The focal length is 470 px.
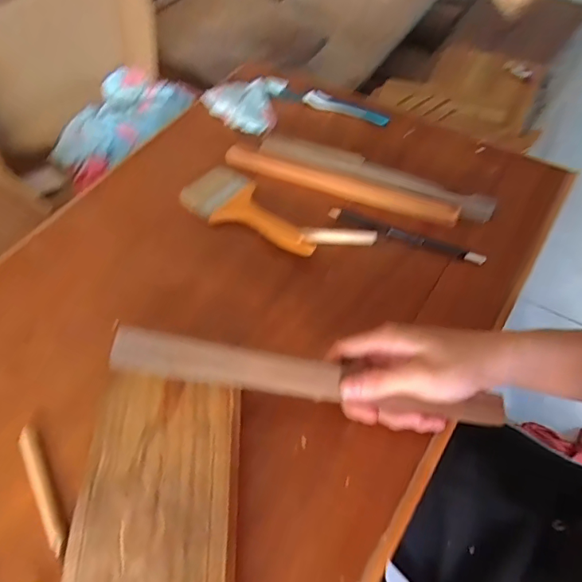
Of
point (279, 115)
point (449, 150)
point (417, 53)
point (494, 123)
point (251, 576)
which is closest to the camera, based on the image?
point (251, 576)

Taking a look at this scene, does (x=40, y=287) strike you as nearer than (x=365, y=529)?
No

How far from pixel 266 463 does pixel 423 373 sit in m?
0.15

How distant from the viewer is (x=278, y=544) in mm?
356

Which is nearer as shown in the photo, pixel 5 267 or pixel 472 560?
pixel 472 560

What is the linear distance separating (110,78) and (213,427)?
0.68 m

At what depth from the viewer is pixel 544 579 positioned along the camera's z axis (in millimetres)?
434

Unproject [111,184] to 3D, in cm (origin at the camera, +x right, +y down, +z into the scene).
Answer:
(-20.9, -12.4, 55.0)

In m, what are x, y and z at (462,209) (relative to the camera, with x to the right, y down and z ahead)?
(0.189, -0.090, 0.509)

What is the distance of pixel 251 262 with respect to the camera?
50.2 cm

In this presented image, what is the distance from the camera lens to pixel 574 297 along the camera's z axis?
1269 millimetres

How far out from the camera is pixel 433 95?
3.220ft

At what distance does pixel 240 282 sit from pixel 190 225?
103 mm

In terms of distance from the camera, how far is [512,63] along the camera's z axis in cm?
99.2

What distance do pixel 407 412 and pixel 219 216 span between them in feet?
0.96

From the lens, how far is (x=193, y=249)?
20.45 inches

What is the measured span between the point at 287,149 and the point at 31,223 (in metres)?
0.40

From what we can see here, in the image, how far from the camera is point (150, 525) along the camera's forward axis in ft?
1.11

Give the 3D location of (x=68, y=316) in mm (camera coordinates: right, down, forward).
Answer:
(-233, 26, 499)

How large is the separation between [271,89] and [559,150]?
1227 mm

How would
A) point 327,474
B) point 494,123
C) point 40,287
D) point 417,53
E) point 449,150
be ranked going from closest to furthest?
1. point 327,474
2. point 40,287
3. point 449,150
4. point 494,123
5. point 417,53

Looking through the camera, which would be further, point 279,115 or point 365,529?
point 279,115

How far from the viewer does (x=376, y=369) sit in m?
0.37
